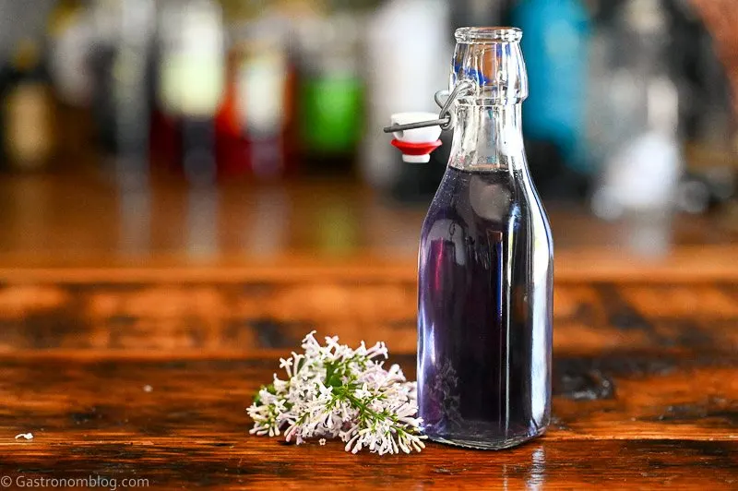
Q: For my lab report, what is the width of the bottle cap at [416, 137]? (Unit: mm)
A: I'd estimate 24 millimetres.
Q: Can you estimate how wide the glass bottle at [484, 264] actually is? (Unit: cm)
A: Around 6.1 centimetres across.
